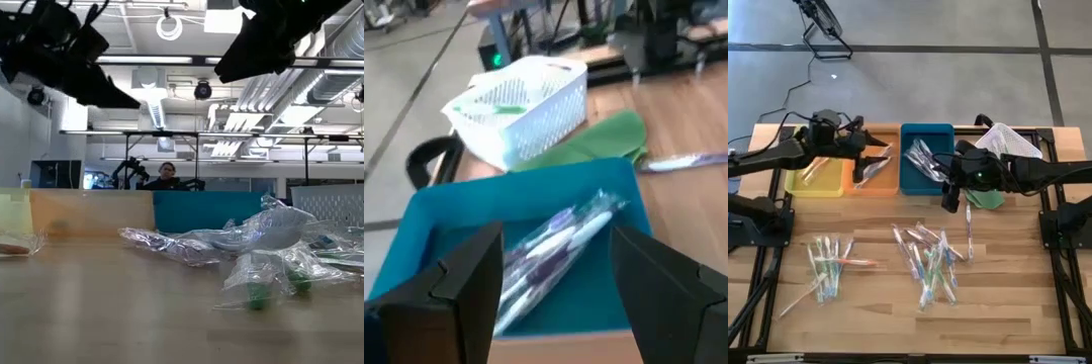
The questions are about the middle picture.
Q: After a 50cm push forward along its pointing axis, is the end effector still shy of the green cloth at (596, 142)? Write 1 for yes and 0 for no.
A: 0
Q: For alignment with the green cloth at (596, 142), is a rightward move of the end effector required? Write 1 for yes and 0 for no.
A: 1
